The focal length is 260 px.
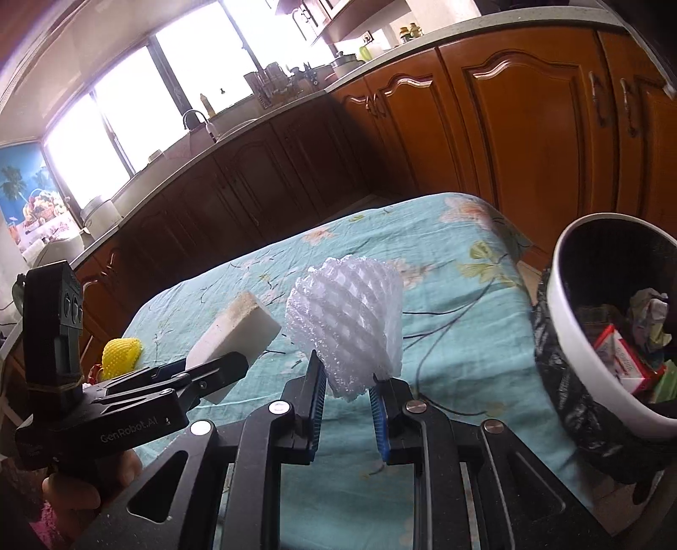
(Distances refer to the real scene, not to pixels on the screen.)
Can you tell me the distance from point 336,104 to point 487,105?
0.96 m

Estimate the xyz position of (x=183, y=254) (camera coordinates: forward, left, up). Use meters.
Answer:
(1.384, 0.985, 0.220)

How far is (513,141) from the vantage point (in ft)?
1.53

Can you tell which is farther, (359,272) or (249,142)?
(249,142)

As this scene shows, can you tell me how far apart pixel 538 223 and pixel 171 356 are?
0.87 meters

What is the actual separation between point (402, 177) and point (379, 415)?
3.953ft

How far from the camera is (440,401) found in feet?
0.47

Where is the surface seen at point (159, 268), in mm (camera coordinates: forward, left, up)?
(1364, 1174, 136)

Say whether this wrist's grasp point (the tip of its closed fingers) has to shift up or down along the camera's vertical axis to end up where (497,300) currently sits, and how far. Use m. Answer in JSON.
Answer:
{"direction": "up", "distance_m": 0.029}

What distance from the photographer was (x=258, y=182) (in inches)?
52.19

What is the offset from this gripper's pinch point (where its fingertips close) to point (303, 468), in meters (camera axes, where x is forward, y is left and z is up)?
(0.015, 0.028, -0.083)

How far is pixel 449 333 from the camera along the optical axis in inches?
6.88

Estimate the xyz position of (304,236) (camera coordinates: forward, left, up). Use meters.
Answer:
(0.410, 0.063, 0.086)

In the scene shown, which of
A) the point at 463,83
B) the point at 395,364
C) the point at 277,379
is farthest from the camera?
the point at 463,83

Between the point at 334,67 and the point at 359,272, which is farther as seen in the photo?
the point at 334,67

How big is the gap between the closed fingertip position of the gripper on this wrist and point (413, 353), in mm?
69

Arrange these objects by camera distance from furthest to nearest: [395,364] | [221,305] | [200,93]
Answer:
[200,93]
[221,305]
[395,364]

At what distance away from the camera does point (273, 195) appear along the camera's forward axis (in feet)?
4.56

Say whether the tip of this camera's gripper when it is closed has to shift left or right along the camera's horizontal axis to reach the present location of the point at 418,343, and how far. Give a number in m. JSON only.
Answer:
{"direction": "right", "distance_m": 0.053}

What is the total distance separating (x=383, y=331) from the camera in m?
0.11

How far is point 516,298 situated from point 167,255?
1.71 meters

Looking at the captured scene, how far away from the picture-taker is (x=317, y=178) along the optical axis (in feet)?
4.62

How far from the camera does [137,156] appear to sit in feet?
4.52

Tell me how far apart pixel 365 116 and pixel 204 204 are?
991 mm

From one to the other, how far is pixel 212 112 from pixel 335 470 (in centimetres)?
203.7

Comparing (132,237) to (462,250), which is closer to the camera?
(462,250)

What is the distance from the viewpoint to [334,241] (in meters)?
0.35
